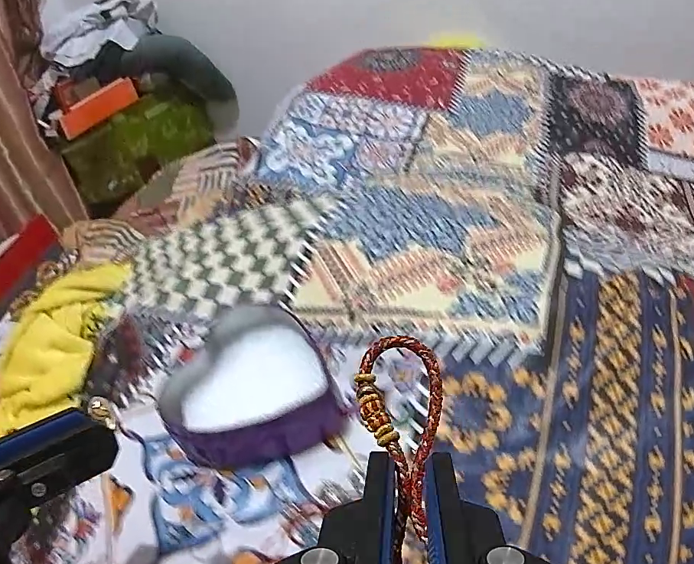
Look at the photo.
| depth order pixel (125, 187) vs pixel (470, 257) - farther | pixel (125, 187) |
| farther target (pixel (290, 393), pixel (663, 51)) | pixel (663, 51) |
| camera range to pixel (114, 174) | 158.1 cm |
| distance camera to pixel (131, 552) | 19.9 cm |
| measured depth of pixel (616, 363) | 21.8 cm |
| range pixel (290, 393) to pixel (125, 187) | 163.5 cm |
